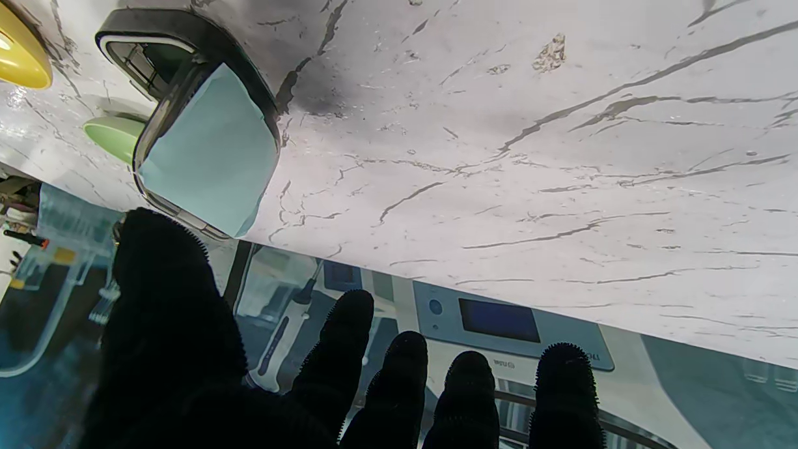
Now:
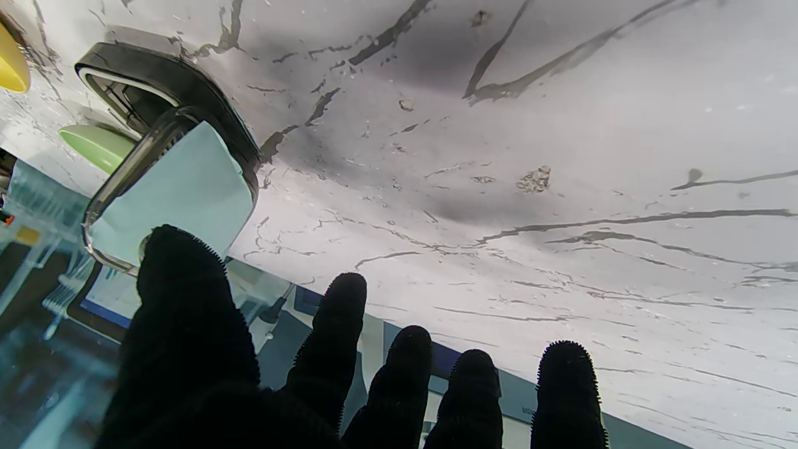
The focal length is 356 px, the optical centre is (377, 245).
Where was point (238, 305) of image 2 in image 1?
[269, 292]
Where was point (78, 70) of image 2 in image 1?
[99, 41]
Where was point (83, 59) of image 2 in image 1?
[102, 28]
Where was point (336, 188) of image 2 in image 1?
[354, 124]
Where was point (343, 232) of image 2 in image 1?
[365, 179]
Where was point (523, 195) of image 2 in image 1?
[540, 77]
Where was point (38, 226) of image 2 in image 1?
[72, 246]
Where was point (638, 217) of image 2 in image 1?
[659, 71]
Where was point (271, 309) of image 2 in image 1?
[302, 291]
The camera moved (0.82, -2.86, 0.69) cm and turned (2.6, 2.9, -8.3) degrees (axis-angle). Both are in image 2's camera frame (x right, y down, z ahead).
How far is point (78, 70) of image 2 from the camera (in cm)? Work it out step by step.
In image 1: (99, 41)
Lens distortion: small
With the camera's turn undone = (99, 41) rotated by (-2.6, -2.9, 8.3) degrees = (109, 15)
Disparity in y = 15 - 70 = -55 px
Pixels from centre = 15 - 245 = -230 px
Depth = (focal length * move down - pixels from centre * move ahead) / disparity = (356 * (-2.86) - (-230) * 0.69) / (-55) = (-1018.16 - (-158.7)) / (-55) = -859.46 / (-55) = 15.6 cm
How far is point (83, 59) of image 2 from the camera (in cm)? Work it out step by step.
In image 1: (102, 28)
Lens distortion: small
With the camera's turn undone = (102, 28) rotated by (-2.6, -2.9, 8.3) degrees = (115, 3)
Disparity in y = 3 - 59 = -56 px
Pixels from centre = 3 - 245 = -242 px
Depth = (focal length * move down - pixels from centre * move ahead) / disparity = (356 * (-2.86) - (-242) * 0.69) / (-56) = (-1018.16 - (-166.98)) / (-56) = -851.18 / (-56) = 15.2 cm
